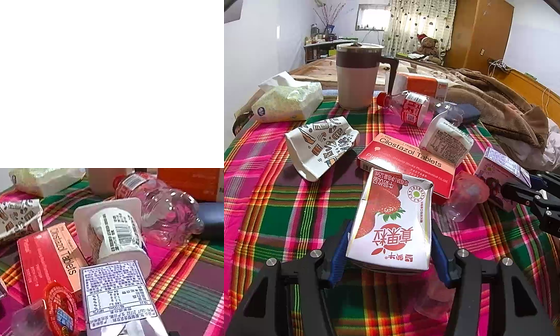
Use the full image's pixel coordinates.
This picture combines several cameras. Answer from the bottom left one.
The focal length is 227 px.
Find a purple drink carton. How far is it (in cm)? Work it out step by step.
Position in the image: (122, 322)
Endpoints: (87, 335), (163, 325)
Apparent size = sqrt((163 - 87)^2 + (335 - 325)^2) = 77 px
Physical size: about 3.4 cm
Depth = focal length * physical size / apparent size = 227 * 3.4 / 77 = 10.0 cm
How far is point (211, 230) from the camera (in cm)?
22.8
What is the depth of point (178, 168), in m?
0.270
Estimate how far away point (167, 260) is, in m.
0.217
